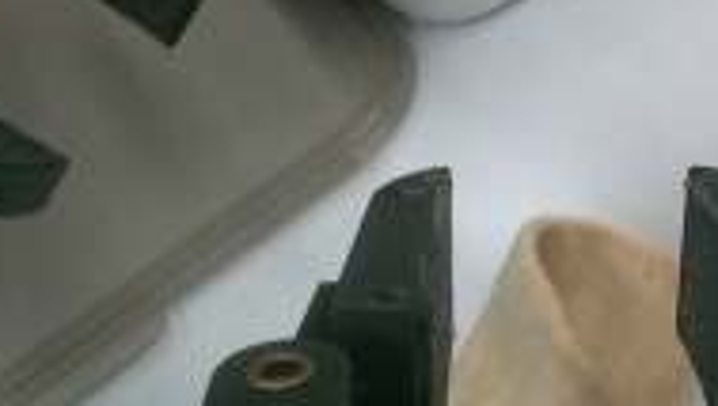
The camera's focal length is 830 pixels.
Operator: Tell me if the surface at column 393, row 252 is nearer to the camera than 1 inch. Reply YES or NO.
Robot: NO
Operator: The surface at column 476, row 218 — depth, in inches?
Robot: approx. 8.2 inches
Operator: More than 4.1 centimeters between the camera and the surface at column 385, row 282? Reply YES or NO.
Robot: YES
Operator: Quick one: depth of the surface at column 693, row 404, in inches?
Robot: approx. 6.6 inches
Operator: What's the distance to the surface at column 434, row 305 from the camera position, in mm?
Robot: approx. 83 millimeters
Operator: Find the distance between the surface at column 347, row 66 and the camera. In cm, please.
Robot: approx. 24.0 centimeters
